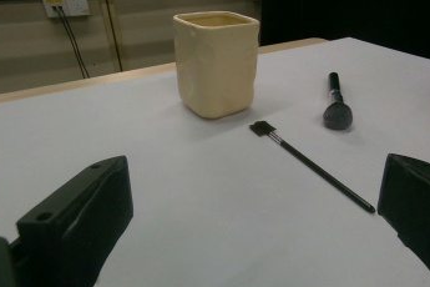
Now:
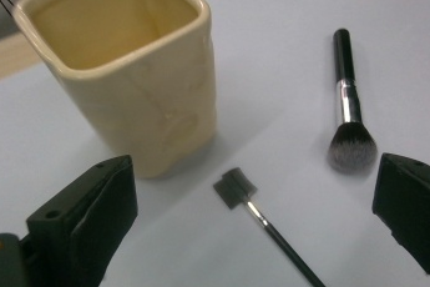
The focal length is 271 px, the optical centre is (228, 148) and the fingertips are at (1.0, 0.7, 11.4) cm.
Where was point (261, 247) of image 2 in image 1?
[278, 154]
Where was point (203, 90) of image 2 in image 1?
[250, 61]
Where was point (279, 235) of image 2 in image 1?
[291, 146]
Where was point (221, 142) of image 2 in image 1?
[253, 113]
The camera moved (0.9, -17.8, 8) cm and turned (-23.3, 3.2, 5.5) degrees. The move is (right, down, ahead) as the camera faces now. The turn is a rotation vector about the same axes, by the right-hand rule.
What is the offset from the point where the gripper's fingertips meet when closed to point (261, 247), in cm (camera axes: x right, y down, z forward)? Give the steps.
Match in image 1: (278, 154)
Lens distortion: small
Corrected for the turn = (278, 154) rotated by (23.3, -3.2, -5.5) degrees = (260, 34)
Parallax in y = 34 - 247 = -213 px
Pixels from centre = 34 - 148 = -114 px
Depth = (focal length · move down - pixels from centre · move ahead) / parallax = (271 · (-17.8) - (-114) · 8) / (-213) = (-4823.8 - (-912)) / (-213) = -3911.8 / (-213) = 18.4 cm
Right of the camera = (x - centre x) · depth / focal length = (261 - 228) · 18.4 / 271 = 2.2 cm
Down from the camera = (y - centre y) · depth / focal length = (247 - 148) · 18.4 / 271 = 6.7 cm
From the fingertips = (right, down, depth) - fingertips = (2.2, 6.7, 18.4) - (1.0, 0.7, 11.4) = (1.2, 6.0, 7.0) cm
If I closed now, would that point be between the fingertips? no
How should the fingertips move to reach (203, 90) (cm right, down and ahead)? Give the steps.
Match in image 1: (250, 61)
Lens distortion: small
Corrected for the turn = (250, 61) rotated by (23.3, -3.2, -5.5) degrees = (221, -89)
Parallax in y = -89 - 90 = -179 px
Pixels from centre = -89 - 148 = -237 px
Depth = (focal length · move down - pixels from centre · move ahead) / parallax = (271 · (-17.8) - (-237) · 8) / (-179) = (-4823.8 - (-1896)) / (-179) = -2927.8 / (-179) = 16.4 cm
Right of the camera = (x - centre x) · depth / focal length = (203 - 228) · 16.4 / 271 = -1.5 cm
Down from the camera = (y - centre y) · depth / focal length = (90 - 148) · 16.4 / 271 = -3.5 cm
From the fingertips = (right, down, depth) - fingertips = (-1.5, -3.5, 16.4) - (1.0, 0.7, 11.4) = (-2.5, -4.2, 5.0) cm
If I closed now, would that point be between the fingertips? no
